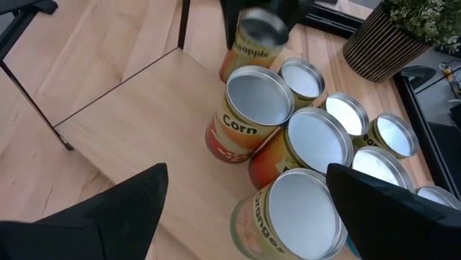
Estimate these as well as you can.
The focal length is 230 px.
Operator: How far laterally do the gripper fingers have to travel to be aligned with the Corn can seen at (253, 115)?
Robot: Just about 1.1 centimeters right.
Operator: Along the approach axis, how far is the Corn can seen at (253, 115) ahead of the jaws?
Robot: Around 10.3 centimeters forward.
